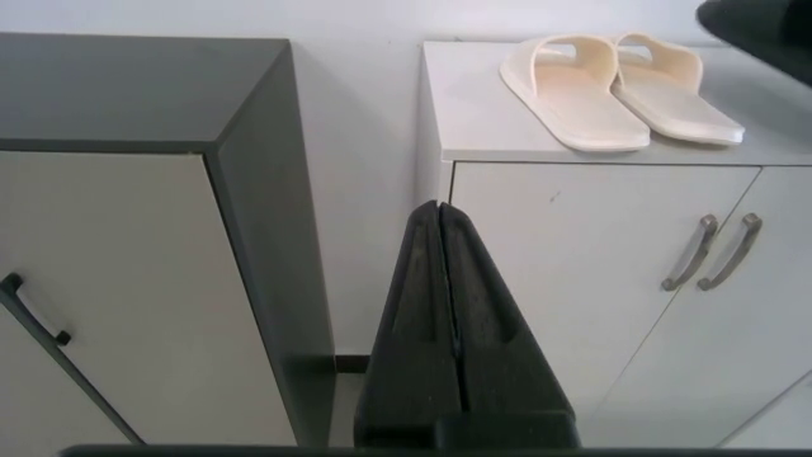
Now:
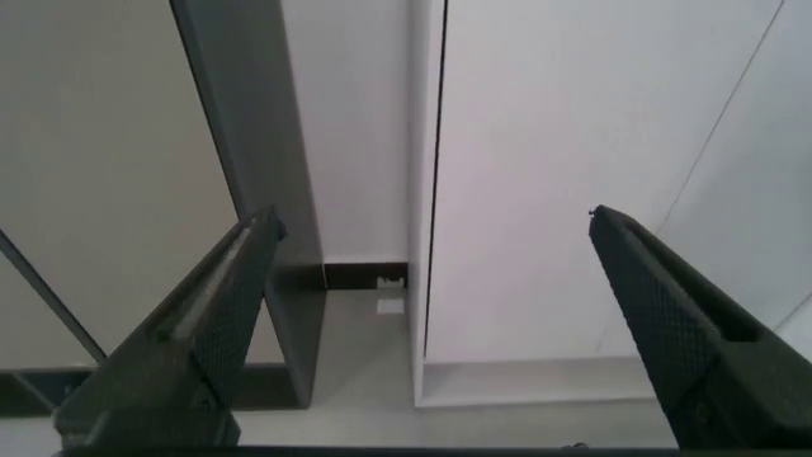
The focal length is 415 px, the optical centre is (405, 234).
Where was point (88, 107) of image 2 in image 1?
[102, 187]
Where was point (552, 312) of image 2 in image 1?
[567, 357]
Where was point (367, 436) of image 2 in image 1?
out of view
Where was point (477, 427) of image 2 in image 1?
out of view
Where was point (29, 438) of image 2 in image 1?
out of view
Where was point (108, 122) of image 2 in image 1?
[122, 200]
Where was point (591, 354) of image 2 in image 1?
[608, 393]
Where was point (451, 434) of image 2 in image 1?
out of view
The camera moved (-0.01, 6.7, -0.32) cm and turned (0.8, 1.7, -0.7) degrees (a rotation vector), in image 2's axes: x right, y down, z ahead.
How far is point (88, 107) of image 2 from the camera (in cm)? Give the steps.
Same point in image 1: (102, 187)
Lens distortion: small
Corrected for the turn = (102, 187) rotated by (-0.8, -1.7, 0.7) degrees = (84, 188)
Shift in y = 188 - 107 = 81 px
Pixels from centre = 188 - 234 = -46 px
Depth = (focal length · move down - pixels from centre · move ahead) / shift = (415 · 6.7 - (-46) · (-0.32)) / 81 = (2780.5 - 14.72) / 81 = 2765.78 / 81 = 34.1 cm
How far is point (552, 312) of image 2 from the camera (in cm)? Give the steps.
Same point in image 1: (567, 357)
Lens distortion: small
Corrected for the turn = (567, 357) rotated by (-0.8, -1.7, 0.7) degrees = (552, 364)
Shift in y = 364 - 312 = 52 px
Pixels from centre = 364 - 234 = 130 px
Depth = (focal length · move down - pixels from centre · move ahead) / shift = (415 · 6.7 - 130 · (-0.32)) / 52 = (2780.5 - (-41.6)) / 52 = 2822.1 / 52 = 54.3 cm
